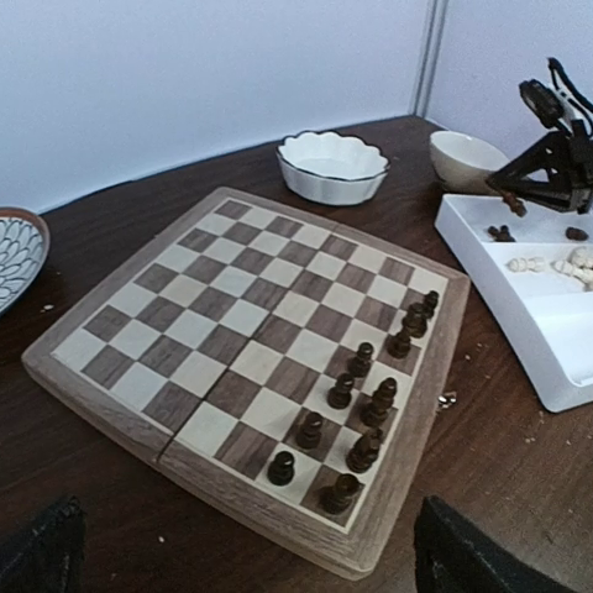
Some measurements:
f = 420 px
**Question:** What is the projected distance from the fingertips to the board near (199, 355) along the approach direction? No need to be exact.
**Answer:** I'd say 0.19 meters.

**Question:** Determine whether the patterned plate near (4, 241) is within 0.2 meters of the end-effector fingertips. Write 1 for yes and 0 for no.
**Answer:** 0

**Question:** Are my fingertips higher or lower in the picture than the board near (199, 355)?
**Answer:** In the picture, the fingertips appear lower than the board near (199, 355).

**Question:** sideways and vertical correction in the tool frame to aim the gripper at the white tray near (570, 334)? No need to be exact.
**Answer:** It's 0.33 meters right and 0.08 meters down in the gripper's frame.

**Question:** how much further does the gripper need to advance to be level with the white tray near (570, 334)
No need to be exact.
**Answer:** 0.24 meters.

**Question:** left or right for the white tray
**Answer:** My answer: right.

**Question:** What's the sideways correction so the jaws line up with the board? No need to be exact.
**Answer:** It's 0.04 meters left.

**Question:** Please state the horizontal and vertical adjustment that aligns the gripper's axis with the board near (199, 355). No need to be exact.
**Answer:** In the gripper's own frame, pointing the fingers straight at the board near (199, 355) calls for a shift of 0.04 meters left and 0.07 meters down.

